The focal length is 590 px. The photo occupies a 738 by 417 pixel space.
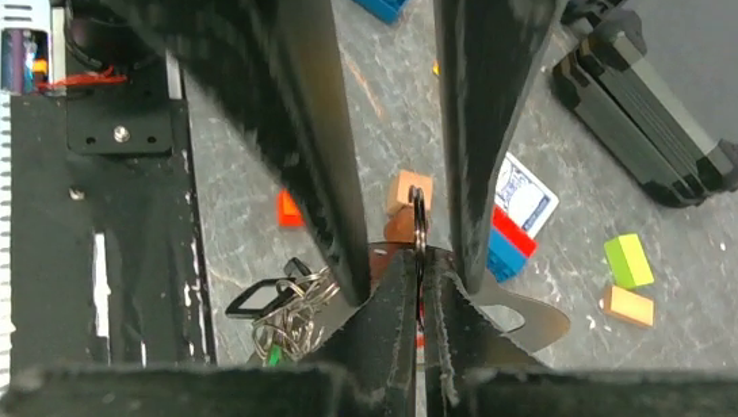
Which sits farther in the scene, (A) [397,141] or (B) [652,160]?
(B) [652,160]

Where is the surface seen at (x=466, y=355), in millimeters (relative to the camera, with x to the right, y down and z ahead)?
(14, 21, 82)

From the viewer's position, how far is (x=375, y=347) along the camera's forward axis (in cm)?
8.7

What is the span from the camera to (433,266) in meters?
0.131

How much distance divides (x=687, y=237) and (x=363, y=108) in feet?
1.251

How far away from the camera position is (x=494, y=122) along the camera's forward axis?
9.4 centimetres

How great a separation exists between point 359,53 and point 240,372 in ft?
1.786

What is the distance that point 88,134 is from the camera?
43.9 cm

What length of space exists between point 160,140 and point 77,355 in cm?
16.0

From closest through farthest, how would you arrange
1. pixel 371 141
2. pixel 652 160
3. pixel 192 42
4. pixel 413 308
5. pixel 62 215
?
pixel 192 42
pixel 413 308
pixel 62 215
pixel 371 141
pixel 652 160

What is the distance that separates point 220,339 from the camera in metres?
0.423

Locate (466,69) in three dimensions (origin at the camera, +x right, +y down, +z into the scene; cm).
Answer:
(1.5, -2.1, 8.6)

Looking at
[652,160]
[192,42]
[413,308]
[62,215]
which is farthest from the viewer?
[652,160]

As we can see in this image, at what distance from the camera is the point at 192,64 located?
0.086 m

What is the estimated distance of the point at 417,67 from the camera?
0.574 meters

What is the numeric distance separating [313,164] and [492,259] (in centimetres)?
40.5

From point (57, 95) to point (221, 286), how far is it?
0.184 meters

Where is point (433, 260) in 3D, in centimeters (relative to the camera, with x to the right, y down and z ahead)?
(1.5, 1.2, 13.5)

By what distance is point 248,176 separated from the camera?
475 millimetres

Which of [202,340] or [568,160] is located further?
[568,160]

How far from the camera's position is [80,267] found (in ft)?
1.346

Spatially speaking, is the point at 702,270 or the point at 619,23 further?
the point at 702,270

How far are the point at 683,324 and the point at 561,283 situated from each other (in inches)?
5.83
